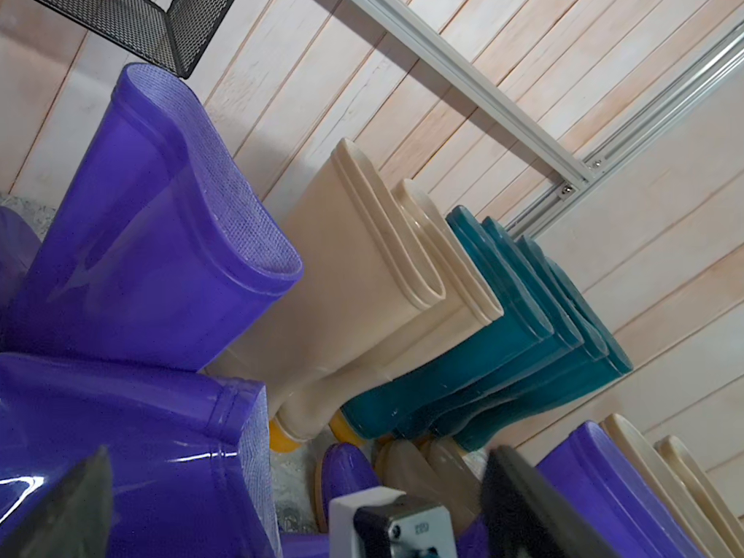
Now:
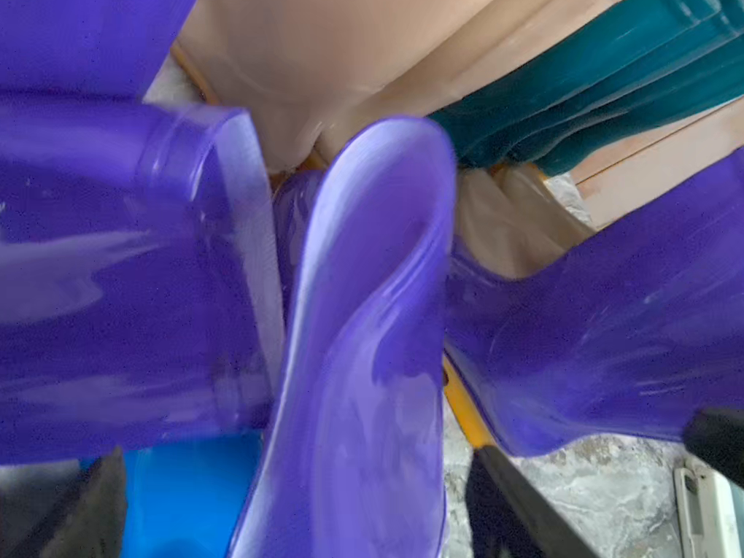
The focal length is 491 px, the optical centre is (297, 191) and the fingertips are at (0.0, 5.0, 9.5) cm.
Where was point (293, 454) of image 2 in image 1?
out of view
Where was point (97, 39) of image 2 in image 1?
[195, 342]
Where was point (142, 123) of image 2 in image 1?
[212, 392]
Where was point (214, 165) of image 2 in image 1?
[249, 421]
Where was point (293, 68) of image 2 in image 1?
[271, 349]
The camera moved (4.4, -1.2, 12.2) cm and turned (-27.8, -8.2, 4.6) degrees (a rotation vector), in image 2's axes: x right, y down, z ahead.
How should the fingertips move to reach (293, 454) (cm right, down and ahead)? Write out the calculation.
Same point in image 1: out of view, so can't triangulate
Depth by eye ≈ 14.3 cm
Right of the camera ≈ -0.1 cm
Down from the camera ≈ 7.2 cm
Offset = (right, down, depth) - fingertips = (-0.1, 7.2, 14.3) - (0.0, 5.0, 9.5) = (-0.1, 2.2, 4.8) cm
Is that point where the fingertips would close? no
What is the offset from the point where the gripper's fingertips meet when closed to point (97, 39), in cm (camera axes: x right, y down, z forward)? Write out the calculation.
Same point in image 1: (195, 342)
Lens distortion: small
Corrected for the turn = (195, 342) rotated by (27.8, 8.2, -4.6) degrees = (272, 102)
Shift in x = 272 - 97 = 175 px
Pixels from centre = 272 - 297 = -25 px
Depth = (focal length · move right - pixels from centre · move ahead) / shift = (491 · 4.4 - (-25) · 12.2) / 175 = (2160.4 - (-305)) / 175 = 2465.4 / 175 = 14.1 cm
Right of the camera ≈ -5.8 cm
Down from the camera ≈ -4.1 cm
Offset = (right, down, depth) - fingertips = (-5.8, -4.1, 14.1) - (0.0, 5.0, 9.5) = (-5.8, -9.1, 4.6) cm
Is that point where the fingertips would close? no
